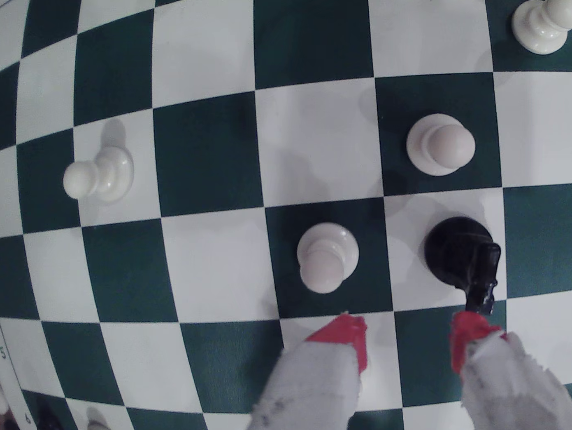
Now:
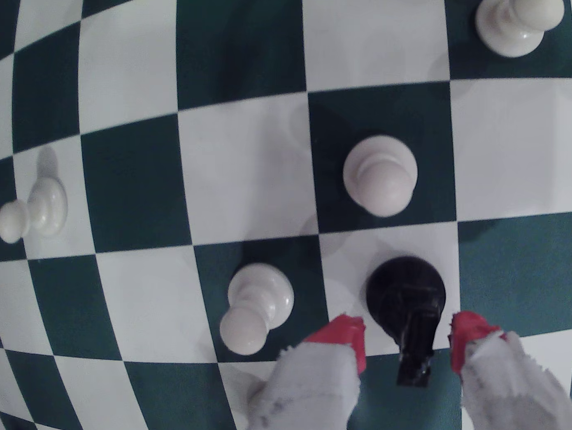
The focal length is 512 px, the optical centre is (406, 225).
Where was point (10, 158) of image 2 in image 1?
[70, 131]
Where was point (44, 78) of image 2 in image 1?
[115, 55]
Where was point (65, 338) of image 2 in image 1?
[116, 303]
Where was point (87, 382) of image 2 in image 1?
[136, 348]
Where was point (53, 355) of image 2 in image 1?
[99, 322]
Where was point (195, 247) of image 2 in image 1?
[266, 209]
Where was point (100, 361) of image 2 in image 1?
[153, 324]
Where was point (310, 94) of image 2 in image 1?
[377, 79]
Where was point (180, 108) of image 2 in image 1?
[258, 87]
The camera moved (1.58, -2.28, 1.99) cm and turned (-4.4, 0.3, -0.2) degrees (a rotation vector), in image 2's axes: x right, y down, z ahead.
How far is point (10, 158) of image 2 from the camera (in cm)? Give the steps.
Same point in image 1: (70, 131)
Lens distortion: too large to triangulate
Depth ≈ 12.1 cm
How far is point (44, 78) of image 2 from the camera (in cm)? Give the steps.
Same point in image 1: (115, 55)
Lens distortion: too large to triangulate
Depth ≈ 11.6 cm
